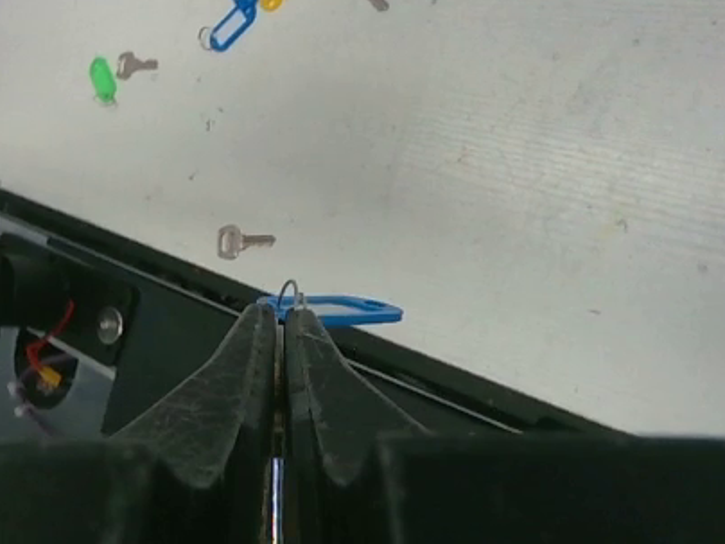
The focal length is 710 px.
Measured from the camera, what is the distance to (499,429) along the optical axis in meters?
0.425

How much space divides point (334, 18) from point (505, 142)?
162 mm

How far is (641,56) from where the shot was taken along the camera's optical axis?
39.8 cm

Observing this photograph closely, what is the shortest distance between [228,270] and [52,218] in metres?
0.222

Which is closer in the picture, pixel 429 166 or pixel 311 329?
pixel 311 329

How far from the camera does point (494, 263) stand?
42.9 centimetres

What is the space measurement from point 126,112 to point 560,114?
0.371 m

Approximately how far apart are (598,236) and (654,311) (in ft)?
0.160

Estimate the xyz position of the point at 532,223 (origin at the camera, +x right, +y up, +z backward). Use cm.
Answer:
(9.8, 2.9, -42.1)

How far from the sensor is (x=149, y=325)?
558 mm

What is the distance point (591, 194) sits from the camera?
40.6 centimetres

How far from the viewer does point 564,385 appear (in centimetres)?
40.6

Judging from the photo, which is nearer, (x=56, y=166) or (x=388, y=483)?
(x=388, y=483)

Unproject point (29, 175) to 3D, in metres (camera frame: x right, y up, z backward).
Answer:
(-0.325, 0.094, -0.657)

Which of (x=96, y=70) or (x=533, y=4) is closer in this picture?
(x=533, y=4)

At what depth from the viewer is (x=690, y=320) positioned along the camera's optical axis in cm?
37.8

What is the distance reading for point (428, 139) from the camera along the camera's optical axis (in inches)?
17.96

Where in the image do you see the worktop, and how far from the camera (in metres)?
(528,74), 0.427 metres
